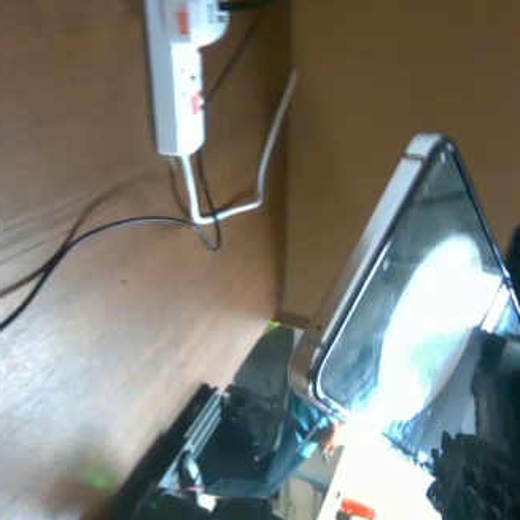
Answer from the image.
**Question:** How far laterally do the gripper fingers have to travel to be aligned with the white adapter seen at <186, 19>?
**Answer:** left 0.018 m

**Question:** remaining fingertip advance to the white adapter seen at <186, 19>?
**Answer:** ~0.408 m

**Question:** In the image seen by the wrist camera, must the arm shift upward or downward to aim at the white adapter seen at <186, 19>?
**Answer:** up

